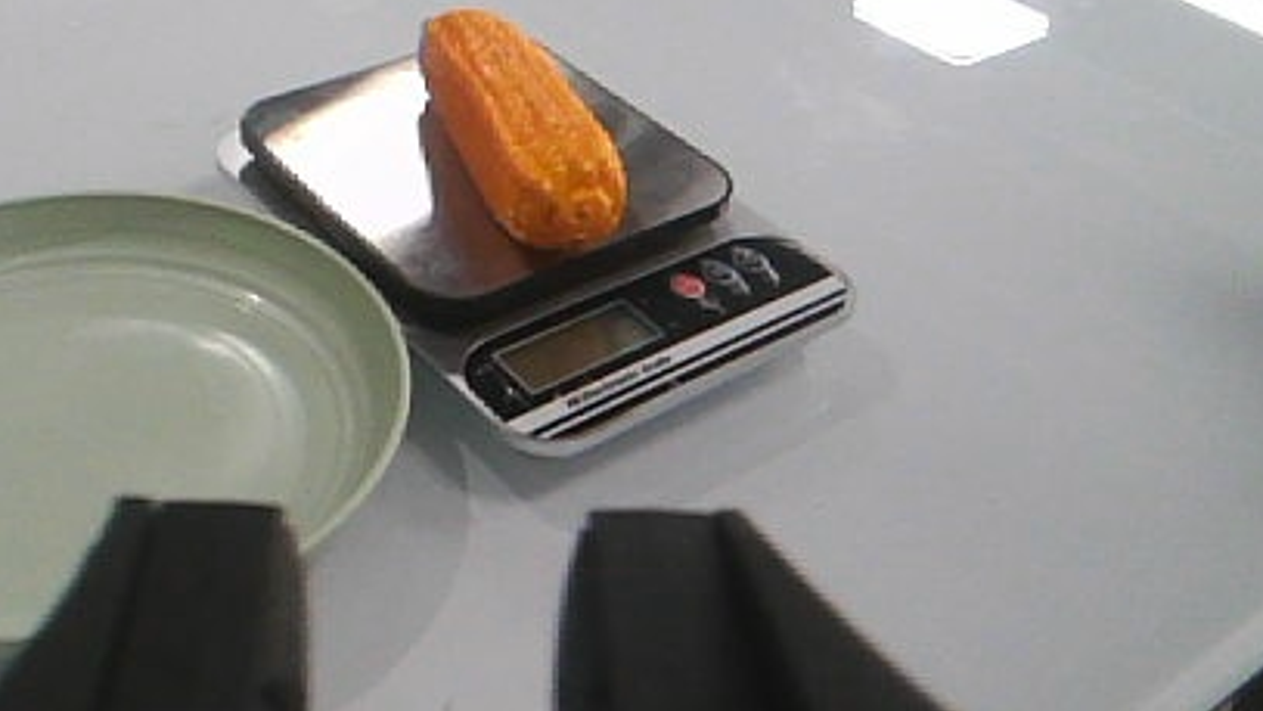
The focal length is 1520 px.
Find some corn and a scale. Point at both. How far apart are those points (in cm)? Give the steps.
Corn: at (547, 172), depth ≈ 47.2 cm
Scale: at (569, 349), depth ≈ 47.5 cm
Offset across the image ≈ 5.6 cm
Depth offset = 47.5 − 47.2 = 0.3 cm
Straight-line distance = √(offset across the image² + depth offset²) = √(5.6² + 0.3²) = 5.6 cm
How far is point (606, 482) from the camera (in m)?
0.462
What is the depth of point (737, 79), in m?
0.673
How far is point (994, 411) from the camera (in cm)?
49.9
